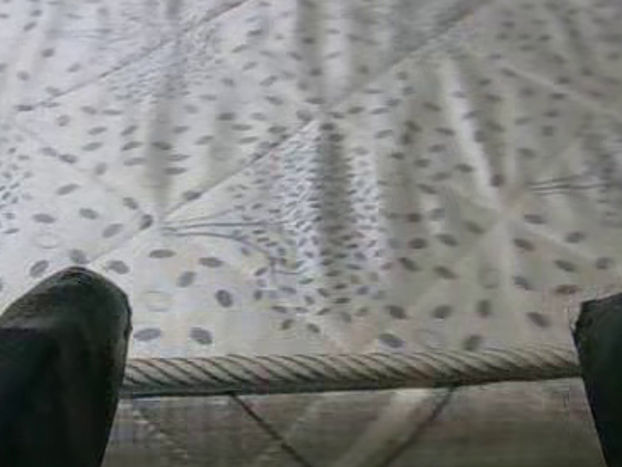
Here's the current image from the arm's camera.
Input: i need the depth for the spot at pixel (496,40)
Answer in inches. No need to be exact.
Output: 15
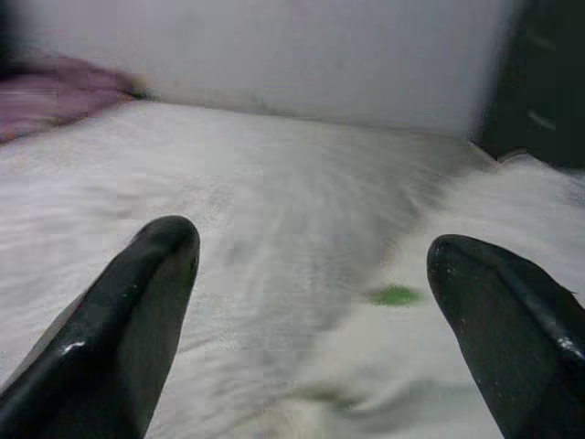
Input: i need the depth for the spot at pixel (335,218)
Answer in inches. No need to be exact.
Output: 26
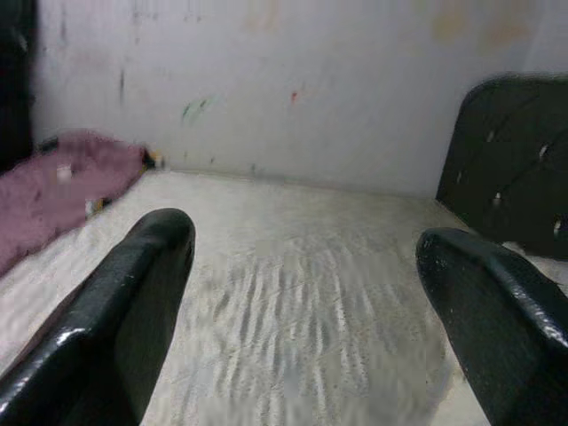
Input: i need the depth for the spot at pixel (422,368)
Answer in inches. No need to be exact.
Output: 26
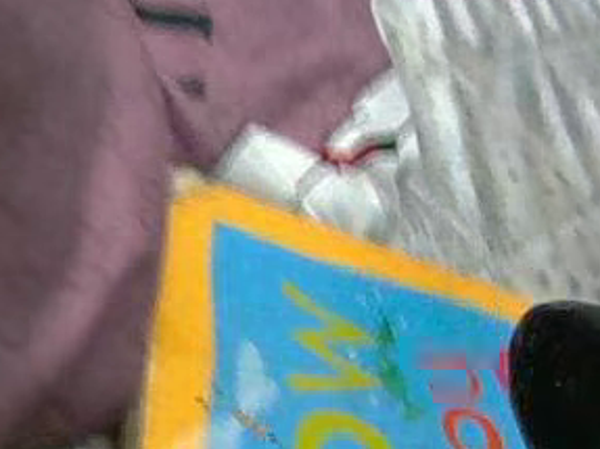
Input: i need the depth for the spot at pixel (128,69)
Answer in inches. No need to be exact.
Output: 7
